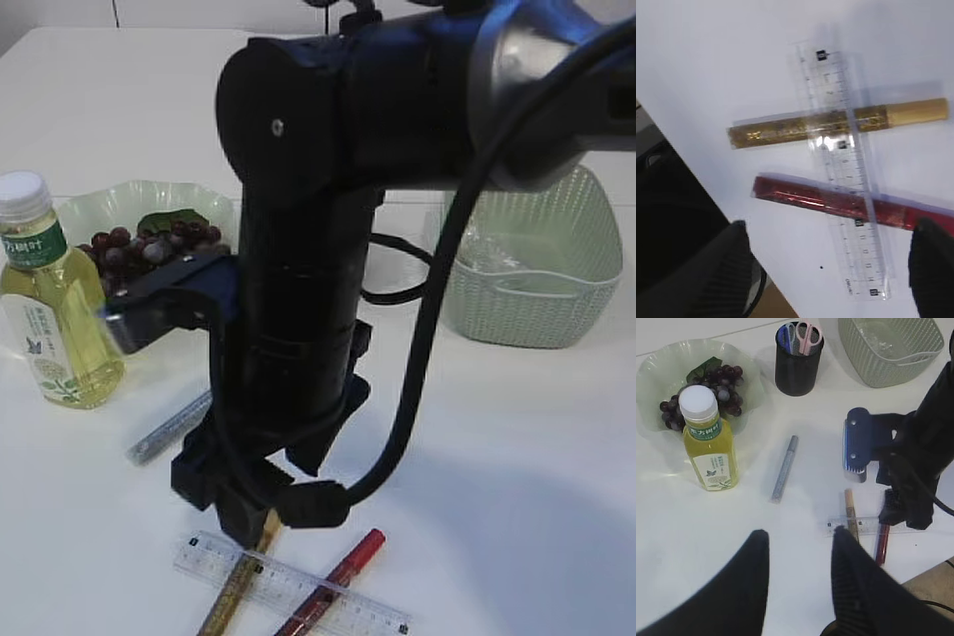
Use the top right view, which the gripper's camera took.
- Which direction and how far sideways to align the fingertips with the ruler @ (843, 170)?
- 11mm to the right
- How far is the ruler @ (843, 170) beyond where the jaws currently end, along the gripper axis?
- About 86mm
